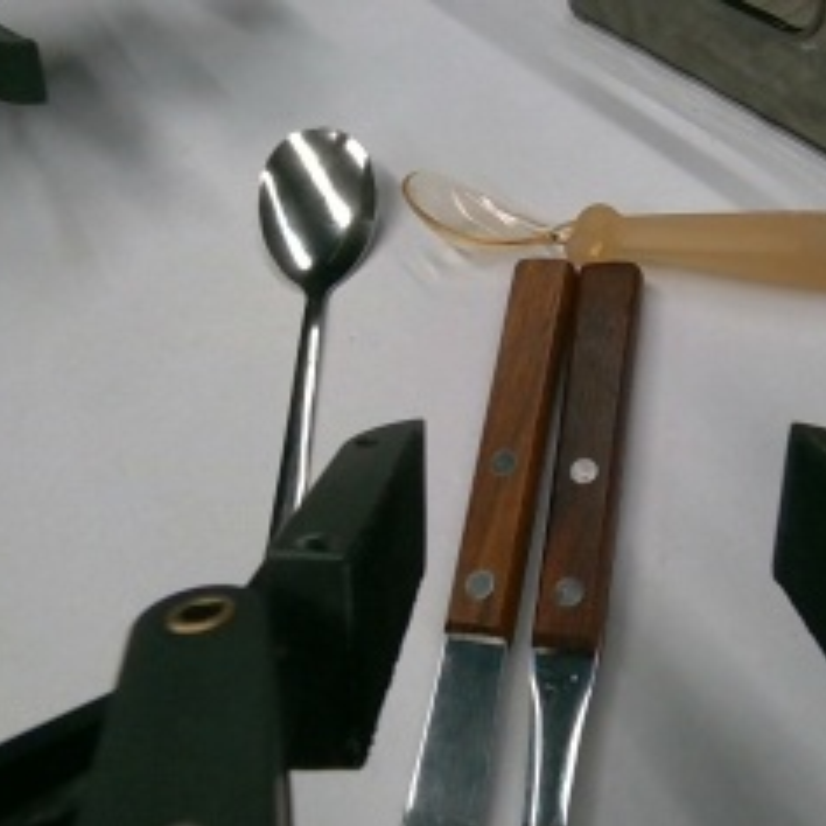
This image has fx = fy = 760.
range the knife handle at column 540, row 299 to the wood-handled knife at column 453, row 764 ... 106 mm
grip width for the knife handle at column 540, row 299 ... 15 mm
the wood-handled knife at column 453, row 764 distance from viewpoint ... 137 mm
